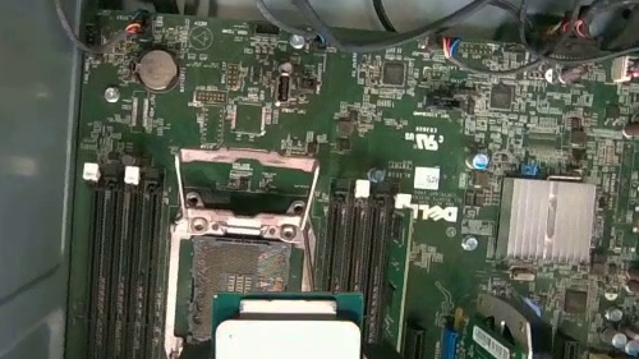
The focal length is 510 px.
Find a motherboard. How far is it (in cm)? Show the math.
Location: (525, 157)
Opposite edges: (73, 210), (638, 246)
Span in pixels = √((638 − 73)² + (246 − 210)²) = 566 px
Actual span ≈ 30.7 cm
Distance from the camera = focal length × actual span / span in pixels = 510 × 30.7 / 566 = 27.7 cm
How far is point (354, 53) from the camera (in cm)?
25.8
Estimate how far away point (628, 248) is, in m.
0.273
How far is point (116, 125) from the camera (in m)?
0.268
